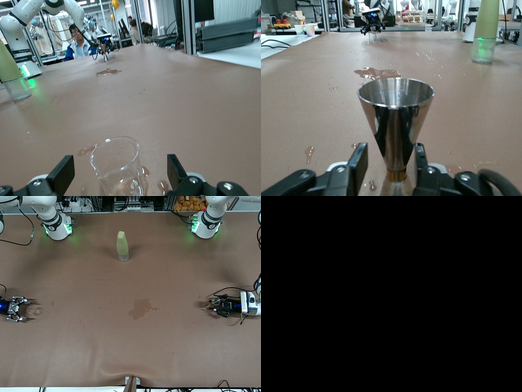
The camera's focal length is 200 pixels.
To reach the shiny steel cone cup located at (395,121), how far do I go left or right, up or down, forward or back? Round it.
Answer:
1cm to the right, 4cm up, 4cm back
